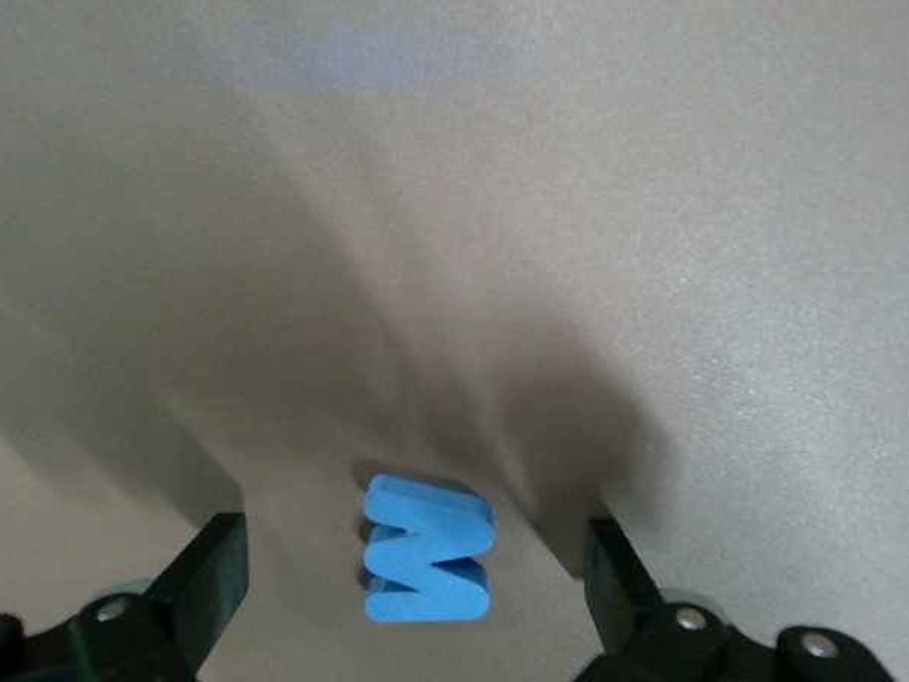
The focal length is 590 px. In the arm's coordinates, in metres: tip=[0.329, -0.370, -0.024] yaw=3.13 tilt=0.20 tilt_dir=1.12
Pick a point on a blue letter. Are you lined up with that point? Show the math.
Blue letter: at (431, 527)
Where the gripper would land: (418, 547)
Gap right in the image ≈ 0.007 m
Gap up in the image ≈ 0.020 m
Image right, in the arm's axes = (cos(yaw), sin(yaw)) = (cos(3.13), sin(3.13)) = (-1.000, 0.012)
Image up, in the arm's axes = (-sin(yaw), cos(yaw)) = (-0.012, -1.000)
Move = gap right × image right + gap up × image up = 0.007 × (-1.000, 0.012) + 0.020 × (-0.012, -1.000) = (-0.007, -0.020) m
New position = tip + move = (0.329, -0.370) + (-0.007, -0.020) = (0.322, -0.390) m
Length of the move = √((-0.007)² + (-0.020)²) = 0.021 m
Lined up (within 0.02 m)? 0.021 ≥ 0.02, so no
